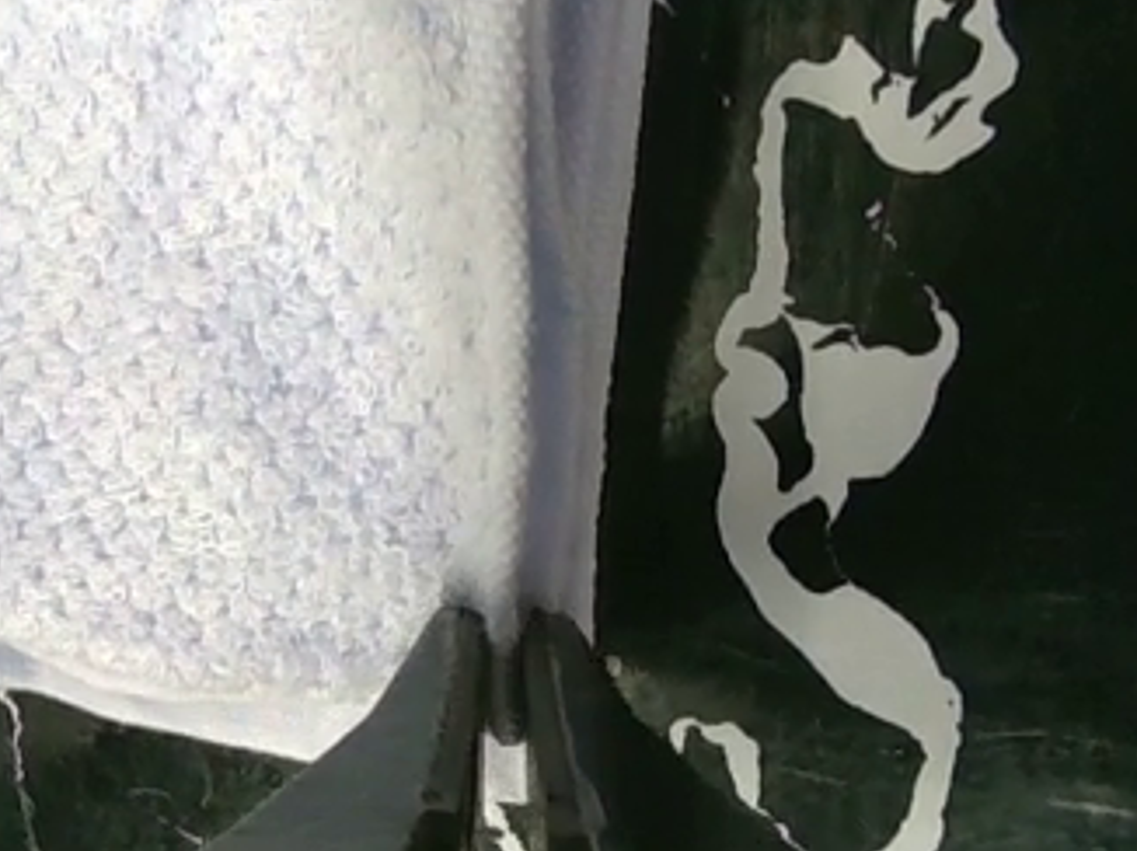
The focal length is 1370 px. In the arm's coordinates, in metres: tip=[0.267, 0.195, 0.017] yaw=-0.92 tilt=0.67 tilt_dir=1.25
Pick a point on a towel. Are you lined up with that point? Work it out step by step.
Towel: at (12, 85)
Going straight down, the gripper lands at: (503, 646)
Error right in the image ≈ -0.056 m
Error up in the image ≈ 0.058 m
Image right, in the arm's axes = (cos(yaw), sin(yaw)) = (cos(-0.92), sin(-0.92)) = (0.606, -0.796)
Image up, in the arm's axes = (-sin(yaw), cos(yaw)) = (0.796, 0.606)
Move = error right × image right + error up × image up = -0.056 × (0.606, -0.796) + 0.058 × (0.796, 0.606) = (0.012, 0.080) m
Goal = tip + move = (0.267, 0.195) + (0.012, 0.080) = (0.279, 0.275) m
Distance to move = √(0.012² + 0.080²) = 0.081 m
Lined up (within 0.02 m)? 0.081 ≥ 0.02, so no
